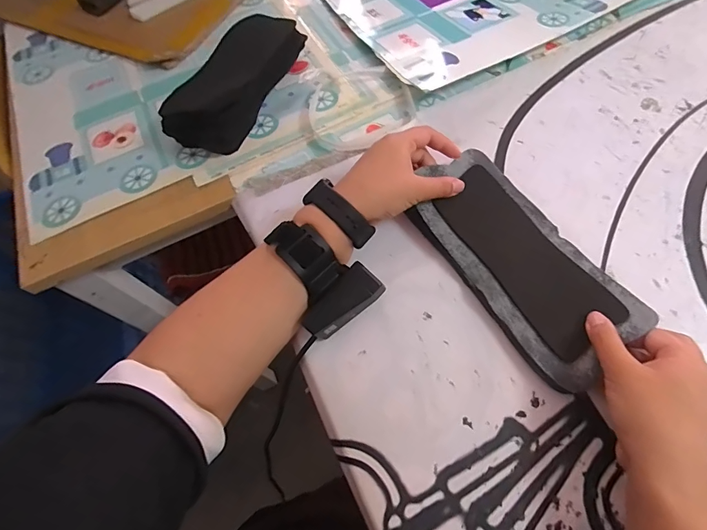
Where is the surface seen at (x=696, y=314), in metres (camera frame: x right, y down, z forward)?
(0.296, 0.042, 0.332)

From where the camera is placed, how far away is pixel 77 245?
450 millimetres

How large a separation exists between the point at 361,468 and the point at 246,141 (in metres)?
0.362

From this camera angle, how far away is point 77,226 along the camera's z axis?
0.461 m

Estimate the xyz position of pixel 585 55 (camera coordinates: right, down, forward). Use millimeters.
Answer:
(291, -262, 472)

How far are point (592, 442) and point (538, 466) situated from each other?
0.149ft

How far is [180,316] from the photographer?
344 millimetres

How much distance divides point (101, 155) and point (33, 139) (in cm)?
9.3

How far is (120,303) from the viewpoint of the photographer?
546 mm

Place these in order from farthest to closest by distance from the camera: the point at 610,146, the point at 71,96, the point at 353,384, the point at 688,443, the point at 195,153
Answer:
the point at 71,96 > the point at 195,153 > the point at 610,146 > the point at 353,384 > the point at 688,443

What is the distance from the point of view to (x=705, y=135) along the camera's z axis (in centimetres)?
40.3

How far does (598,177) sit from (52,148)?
63.1 cm

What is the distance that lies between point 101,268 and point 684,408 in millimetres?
545

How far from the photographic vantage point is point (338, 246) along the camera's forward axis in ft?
1.129

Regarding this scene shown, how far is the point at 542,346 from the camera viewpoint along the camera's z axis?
321 millimetres

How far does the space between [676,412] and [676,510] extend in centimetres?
5.4

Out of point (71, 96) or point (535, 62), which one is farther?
point (71, 96)

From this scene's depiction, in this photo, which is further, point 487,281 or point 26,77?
point 26,77

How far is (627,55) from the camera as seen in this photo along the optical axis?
46.4 cm

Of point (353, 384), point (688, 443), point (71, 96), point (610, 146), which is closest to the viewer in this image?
point (688, 443)

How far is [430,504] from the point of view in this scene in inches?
11.90

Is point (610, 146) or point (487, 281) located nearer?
point (487, 281)

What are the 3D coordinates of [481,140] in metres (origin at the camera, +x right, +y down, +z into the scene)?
(0.143, -0.139, 0.435)
